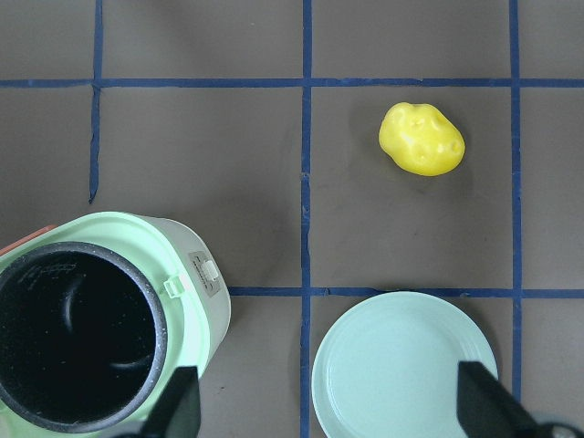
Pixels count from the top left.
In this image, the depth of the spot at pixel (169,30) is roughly 19.5 inches.
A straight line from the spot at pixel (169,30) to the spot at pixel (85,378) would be 15.3 inches long.
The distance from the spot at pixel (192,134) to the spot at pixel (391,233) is 10.2 inches.
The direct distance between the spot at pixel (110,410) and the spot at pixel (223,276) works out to 7.5 inches.
